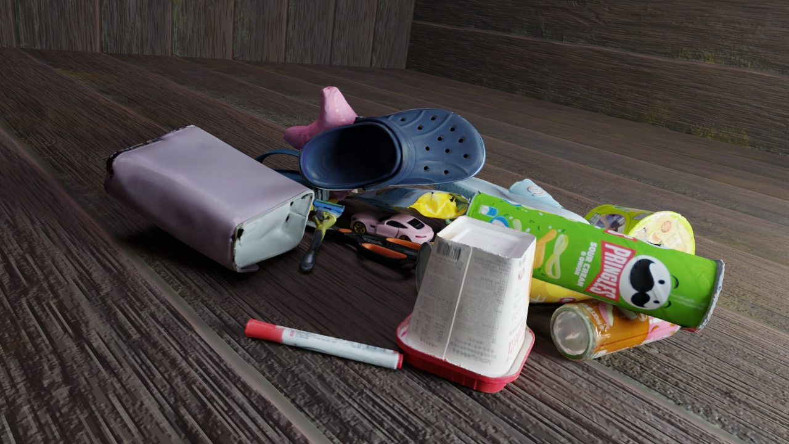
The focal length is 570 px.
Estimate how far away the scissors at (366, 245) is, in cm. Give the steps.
Edges: (325, 235), (417, 258)
Real span across the line of sight ≈ 12.7 cm
Span in pixels = √((417 − 325)² + (258 − 235)²) = 95 px
Depth = focal length × real span / span in pixels = 570 × 12.7 / 95 = 76.2 cm
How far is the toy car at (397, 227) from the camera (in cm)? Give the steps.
Edges: (350, 217), (434, 233)
Real span across the line of sight ≈ 11.9 cm
Span in pixels = √((434 − 350)² + (233 − 217)²) = 86 px
Depth = focal length × real span / span in pixels = 570 × 11.9 / 86 = 78.9 cm
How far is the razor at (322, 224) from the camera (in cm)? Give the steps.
Edges: (337, 200), (300, 270)
Real span across the line of sight ≈ 10.1 cm
Span in pixels = √((337 − 300)² + (270 − 200)²) = 79 px
Depth = focal length × real span / span in pixels = 570 × 10.1 / 79 = 72.9 cm
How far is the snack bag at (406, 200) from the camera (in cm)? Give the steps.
Edges: (353, 194), (465, 211)
Real span across the line of sight ≈ 16.0 cm
Span in pixels = √((465 − 353)² + (211 − 194)²) = 113 px
Depth = focal length × real span / span in pixels = 570 × 16.0 / 113 = 80.7 cm
